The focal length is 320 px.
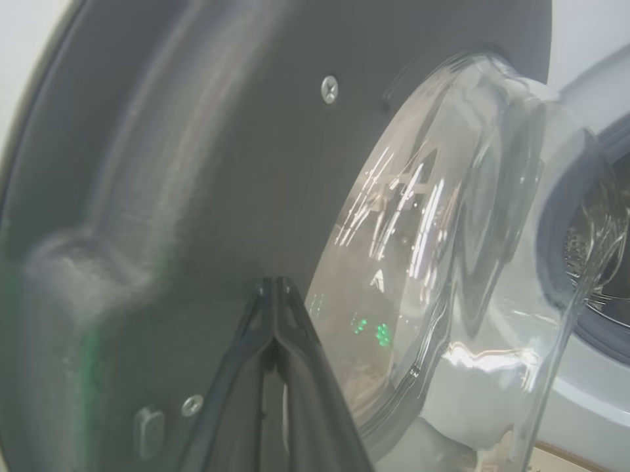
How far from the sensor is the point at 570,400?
462 millimetres

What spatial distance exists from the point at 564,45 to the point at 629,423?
46.9 centimetres

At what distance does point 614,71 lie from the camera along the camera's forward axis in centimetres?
32.8

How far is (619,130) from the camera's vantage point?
1.110 ft

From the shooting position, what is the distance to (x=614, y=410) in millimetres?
444

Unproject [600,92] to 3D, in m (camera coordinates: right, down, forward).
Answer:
(0.286, -0.145, 0.337)

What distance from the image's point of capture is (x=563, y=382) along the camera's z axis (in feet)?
1.54

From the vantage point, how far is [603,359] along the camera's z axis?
0.44 m

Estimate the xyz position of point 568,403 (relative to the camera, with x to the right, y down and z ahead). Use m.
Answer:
(0.343, 0.228, 0.466)

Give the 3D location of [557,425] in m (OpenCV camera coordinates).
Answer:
(0.343, 0.269, 0.485)

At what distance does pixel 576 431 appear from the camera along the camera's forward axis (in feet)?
1.55

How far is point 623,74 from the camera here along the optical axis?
32.7 centimetres

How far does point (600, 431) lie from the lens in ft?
1.49
